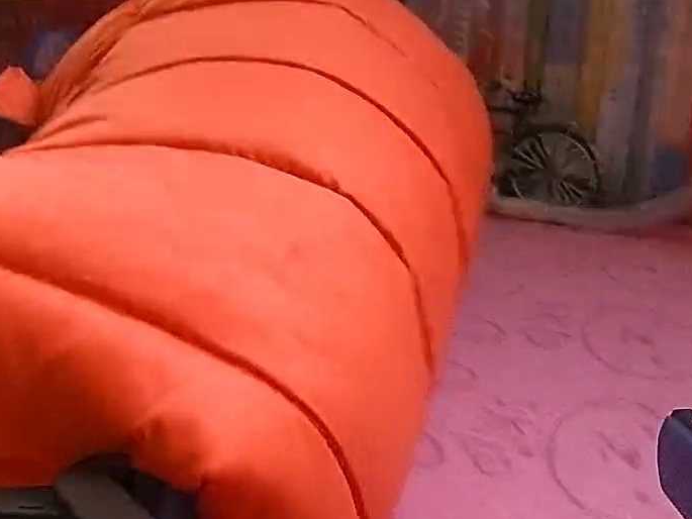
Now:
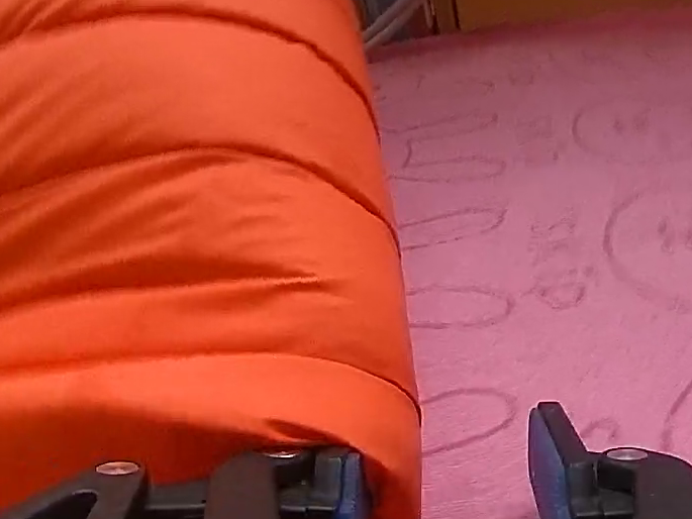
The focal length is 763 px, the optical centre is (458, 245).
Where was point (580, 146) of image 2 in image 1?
out of view
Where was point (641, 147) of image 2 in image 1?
out of view
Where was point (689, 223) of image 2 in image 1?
out of view
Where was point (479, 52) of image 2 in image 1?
out of view
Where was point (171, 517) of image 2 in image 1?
on the gripper
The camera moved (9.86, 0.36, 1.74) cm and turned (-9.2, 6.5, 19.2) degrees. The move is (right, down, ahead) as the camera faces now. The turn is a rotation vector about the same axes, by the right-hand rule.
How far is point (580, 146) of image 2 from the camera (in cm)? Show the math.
In image 1: out of view, so can't triangulate
Estimated depth ≈ 31.7 cm
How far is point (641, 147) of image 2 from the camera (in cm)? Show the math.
In image 1: out of view, so can't triangulate
Estimated depth ≈ 30.7 cm
